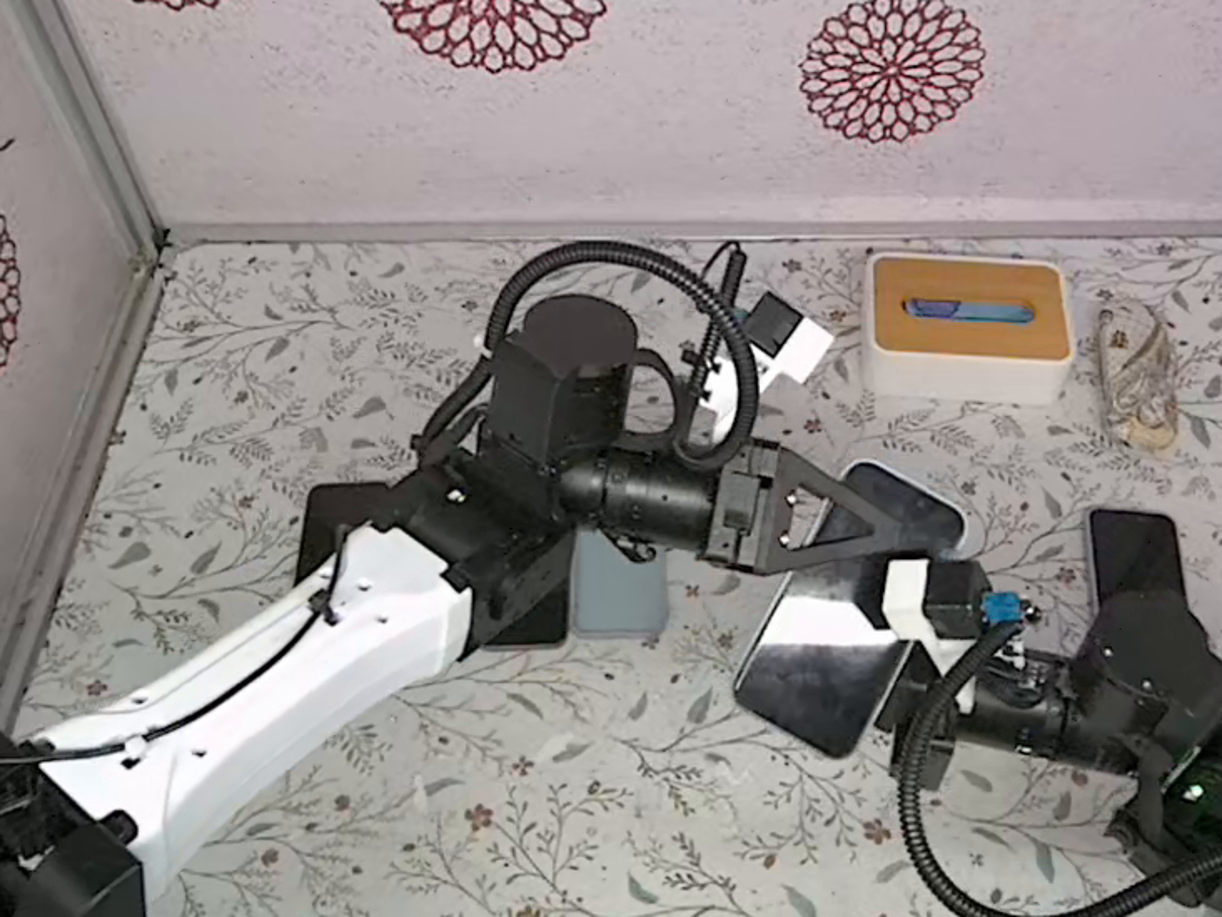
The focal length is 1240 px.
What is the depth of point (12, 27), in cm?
104.1
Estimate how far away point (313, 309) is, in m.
1.175
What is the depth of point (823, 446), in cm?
108.4
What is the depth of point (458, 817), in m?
0.876
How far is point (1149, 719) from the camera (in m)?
0.606
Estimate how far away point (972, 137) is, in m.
1.210
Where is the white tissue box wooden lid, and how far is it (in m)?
(937, 328), 1.104 m
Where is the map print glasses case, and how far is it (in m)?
(1134, 353), 1.104 m
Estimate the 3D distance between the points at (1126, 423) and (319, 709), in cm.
76.8
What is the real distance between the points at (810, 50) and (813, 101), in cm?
5.6
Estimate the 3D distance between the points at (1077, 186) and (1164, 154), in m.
0.087
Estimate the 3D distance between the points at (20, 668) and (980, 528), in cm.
76.9
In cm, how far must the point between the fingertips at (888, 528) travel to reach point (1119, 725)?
14.8
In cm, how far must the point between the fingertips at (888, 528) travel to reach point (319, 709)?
30.6
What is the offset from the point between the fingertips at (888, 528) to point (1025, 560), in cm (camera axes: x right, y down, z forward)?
16.8, 7.5, 34.3
